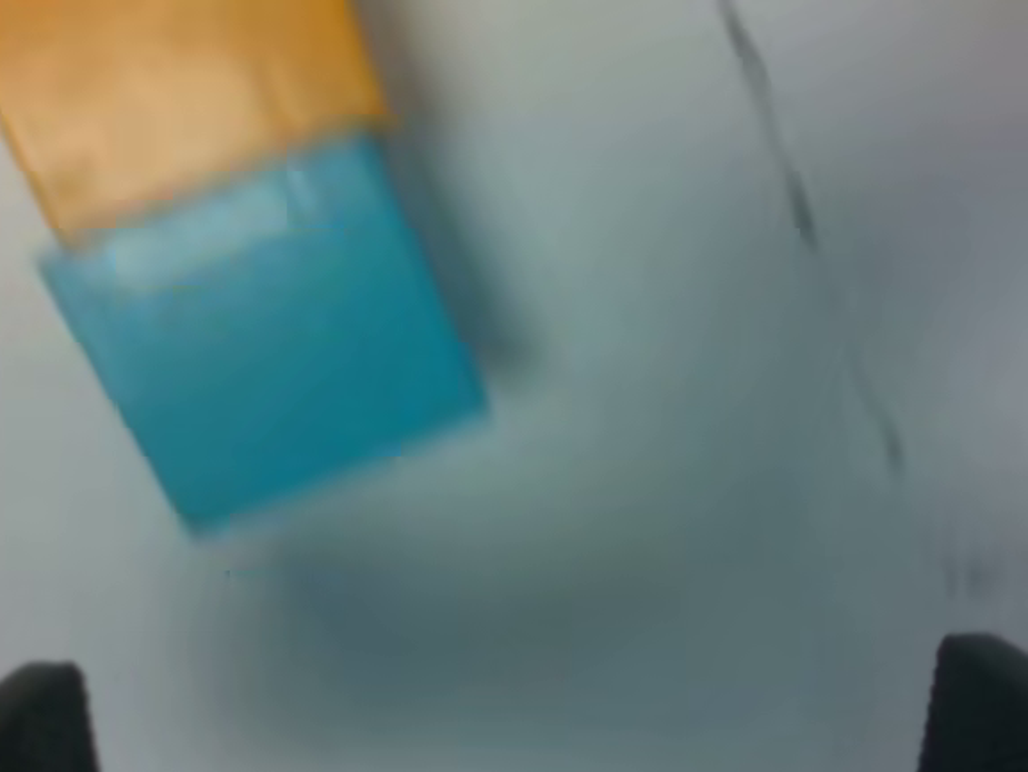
Test: the teal-blue block width greater than 20 millimetres?
a. No b. Yes
=> b
